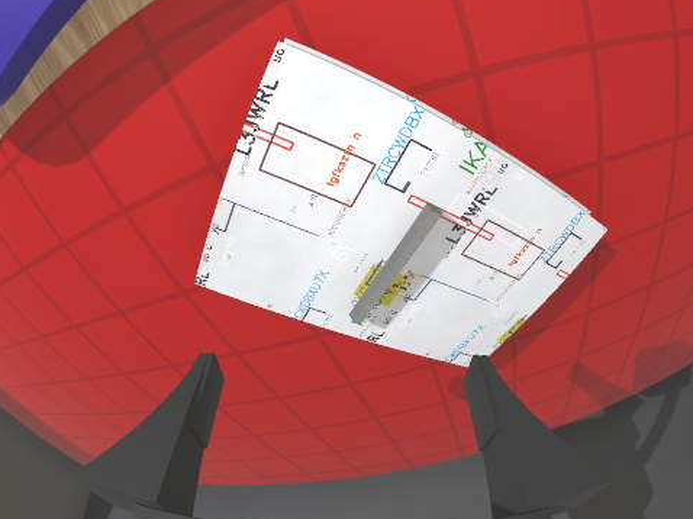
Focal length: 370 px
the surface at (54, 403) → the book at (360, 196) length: 43.8 cm
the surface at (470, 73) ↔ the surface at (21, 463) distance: 73.1 cm
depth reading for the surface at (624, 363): 26.9 cm
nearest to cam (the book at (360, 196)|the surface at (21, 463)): the book at (360, 196)
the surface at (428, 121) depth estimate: 12.2 cm
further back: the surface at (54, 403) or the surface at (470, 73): the surface at (54, 403)
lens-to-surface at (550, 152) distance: 14.7 cm
